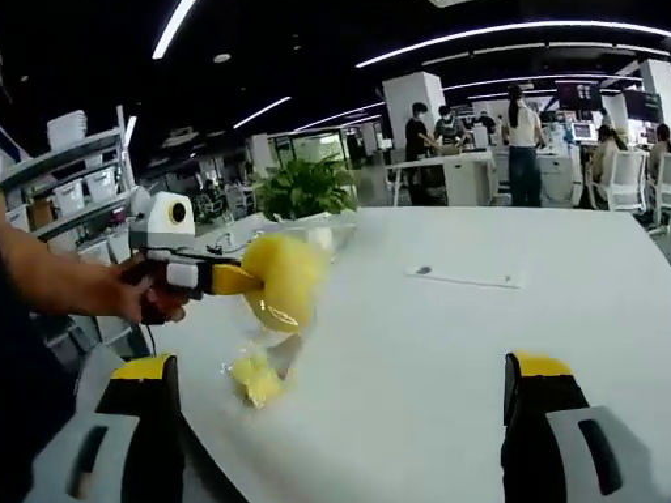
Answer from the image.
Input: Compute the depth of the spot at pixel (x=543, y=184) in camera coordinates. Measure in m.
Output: 2.207 metres
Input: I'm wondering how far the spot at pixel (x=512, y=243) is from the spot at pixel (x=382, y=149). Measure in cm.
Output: 529.4 centimetres
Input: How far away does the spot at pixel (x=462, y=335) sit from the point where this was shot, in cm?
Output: 42.2 centimetres
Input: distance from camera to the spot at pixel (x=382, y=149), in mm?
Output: 5515 millimetres
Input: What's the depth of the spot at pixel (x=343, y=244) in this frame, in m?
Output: 1.007 metres
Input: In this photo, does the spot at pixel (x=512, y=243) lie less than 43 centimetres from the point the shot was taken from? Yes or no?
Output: no
